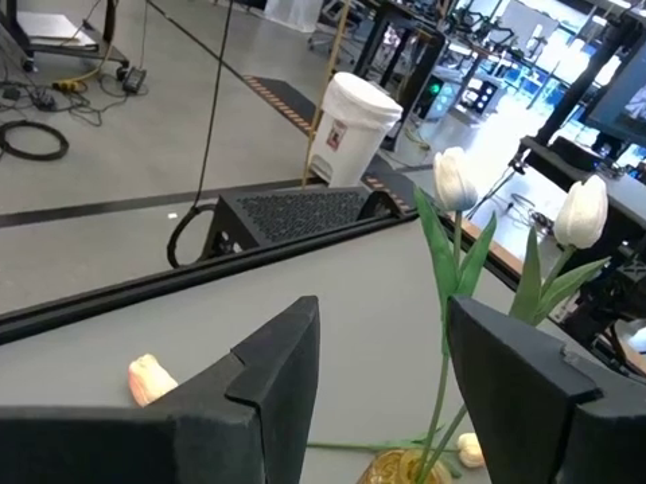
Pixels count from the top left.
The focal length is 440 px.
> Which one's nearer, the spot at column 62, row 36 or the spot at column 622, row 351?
spot at column 622, row 351
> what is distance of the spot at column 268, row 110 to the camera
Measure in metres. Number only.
3.22
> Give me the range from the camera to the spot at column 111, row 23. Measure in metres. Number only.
2.66
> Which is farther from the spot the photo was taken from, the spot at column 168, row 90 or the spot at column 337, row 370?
spot at column 168, row 90
